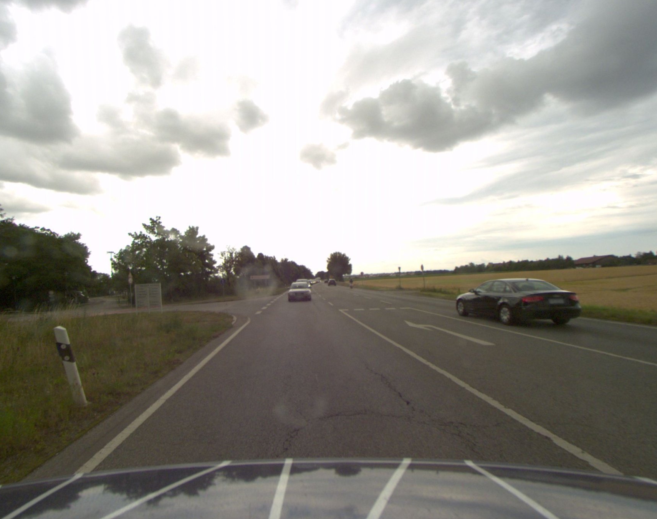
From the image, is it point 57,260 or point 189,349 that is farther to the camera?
point 57,260

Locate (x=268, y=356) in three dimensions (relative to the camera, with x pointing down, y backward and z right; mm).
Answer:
(2174, -7569, -1373)

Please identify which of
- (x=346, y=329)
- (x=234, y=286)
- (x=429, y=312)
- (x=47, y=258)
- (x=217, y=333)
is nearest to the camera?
(x=217, y=333)

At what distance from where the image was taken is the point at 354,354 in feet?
25.4

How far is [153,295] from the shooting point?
18.5 meters

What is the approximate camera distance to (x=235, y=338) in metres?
10.2

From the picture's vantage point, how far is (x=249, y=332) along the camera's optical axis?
11.4 m

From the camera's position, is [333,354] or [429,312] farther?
[429,312]

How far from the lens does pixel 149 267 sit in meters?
35.9

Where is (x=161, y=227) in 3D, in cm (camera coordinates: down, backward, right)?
(-362, -3768, -1890)

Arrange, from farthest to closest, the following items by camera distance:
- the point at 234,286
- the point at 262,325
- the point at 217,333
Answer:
the point at 234,286, the point at 262,325, the point at 217,333

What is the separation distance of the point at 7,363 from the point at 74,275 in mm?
50871

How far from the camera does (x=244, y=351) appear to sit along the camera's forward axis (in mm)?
8251

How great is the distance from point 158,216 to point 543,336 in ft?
126

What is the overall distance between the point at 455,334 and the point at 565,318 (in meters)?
2.56

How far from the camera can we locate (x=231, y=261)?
57667 mm

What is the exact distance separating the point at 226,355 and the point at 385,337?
4492mm

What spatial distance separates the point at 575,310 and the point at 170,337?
436 inches

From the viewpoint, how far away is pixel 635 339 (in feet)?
30.9

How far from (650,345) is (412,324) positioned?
5919 mm

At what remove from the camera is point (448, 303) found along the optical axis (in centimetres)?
2233

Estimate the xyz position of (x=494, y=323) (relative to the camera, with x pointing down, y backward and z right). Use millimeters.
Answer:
(2227, -12582, 5569)

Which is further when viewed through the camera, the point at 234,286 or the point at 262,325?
the point at 234,286
